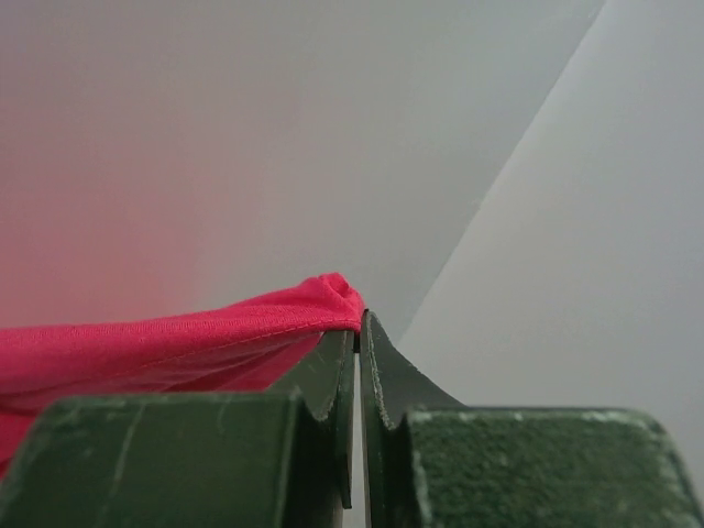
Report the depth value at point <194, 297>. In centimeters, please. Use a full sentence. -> The distance from the camera to point <194, 297> is 49.9 cm.
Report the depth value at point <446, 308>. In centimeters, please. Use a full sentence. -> The distance from the camera to point <446, 308> is 56.2 cm.
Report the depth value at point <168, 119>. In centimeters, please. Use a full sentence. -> The distance from the camera to point <168, 119> is 41.2 cm.
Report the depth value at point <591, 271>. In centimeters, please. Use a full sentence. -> The distance from the camera to point <591, 271> is 44.3 cm.
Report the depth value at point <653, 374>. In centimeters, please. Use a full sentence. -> The distance from the camera to point <653, 374> is 38.5 cm.
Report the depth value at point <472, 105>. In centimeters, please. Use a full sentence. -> The distance from the camera to point <472, 105> is 49.5 cm.
